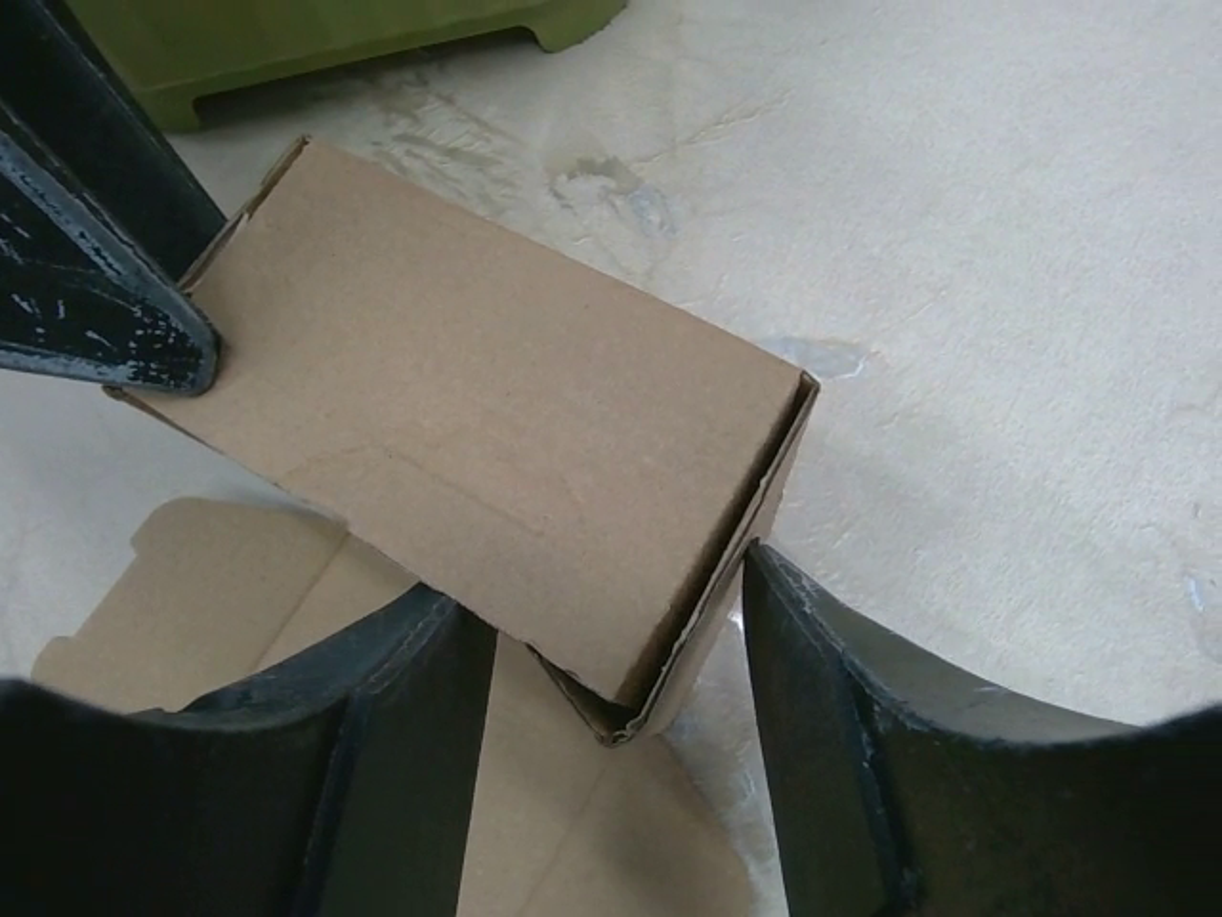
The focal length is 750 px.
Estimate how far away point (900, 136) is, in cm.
24.7
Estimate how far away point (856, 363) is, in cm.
22.4
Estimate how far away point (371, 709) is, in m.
0.075
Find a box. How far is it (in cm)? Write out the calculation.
Pixel: (566, 449)
Endpoints: (398, 562), (551, 252)
Apparent span = √((551 − 398)² + (562 − 252)²) = 346 px
True span ≈ 5.7 cm
Depth = focal length × true span / apparent span = 750 × 5.7 / 346 = 12.4 cm
